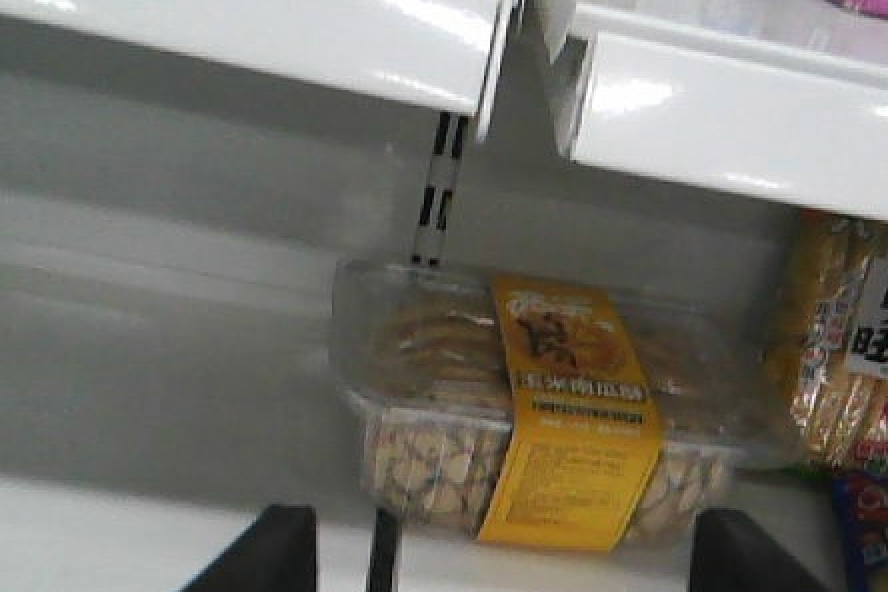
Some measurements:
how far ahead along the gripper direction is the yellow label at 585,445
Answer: roughly 31.0 cm
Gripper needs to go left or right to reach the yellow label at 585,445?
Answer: right
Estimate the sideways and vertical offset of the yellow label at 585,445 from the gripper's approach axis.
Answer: right 3.7 cm and down 14.4 cm
